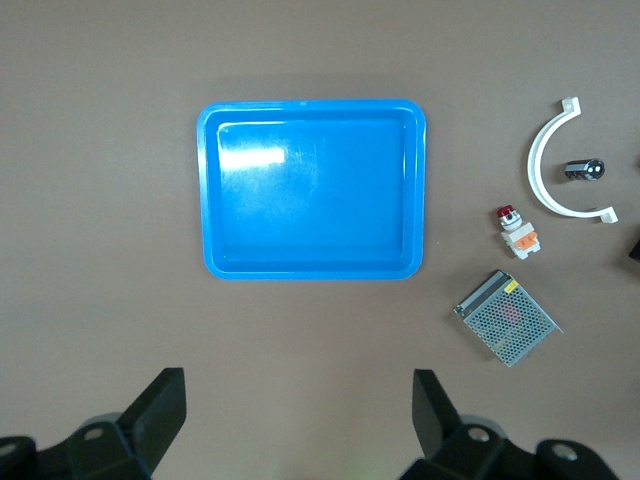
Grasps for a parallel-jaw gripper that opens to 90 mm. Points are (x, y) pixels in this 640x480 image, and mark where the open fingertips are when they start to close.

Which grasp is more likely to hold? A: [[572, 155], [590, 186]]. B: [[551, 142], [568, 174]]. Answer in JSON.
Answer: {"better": "A", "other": "finger_hits_object"}

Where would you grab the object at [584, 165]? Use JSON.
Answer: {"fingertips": [[581, 186], [583, 152]]}

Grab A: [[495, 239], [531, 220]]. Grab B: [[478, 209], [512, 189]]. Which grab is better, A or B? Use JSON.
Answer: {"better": "A", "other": "misses"}

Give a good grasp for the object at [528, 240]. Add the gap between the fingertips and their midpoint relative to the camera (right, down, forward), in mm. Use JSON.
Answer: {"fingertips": [[496, 240], [530, 220]], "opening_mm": 60, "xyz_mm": [295, -22, 599]}

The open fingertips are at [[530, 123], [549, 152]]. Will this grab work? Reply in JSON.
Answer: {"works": true}

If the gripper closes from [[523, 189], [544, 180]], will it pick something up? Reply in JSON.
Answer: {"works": true}

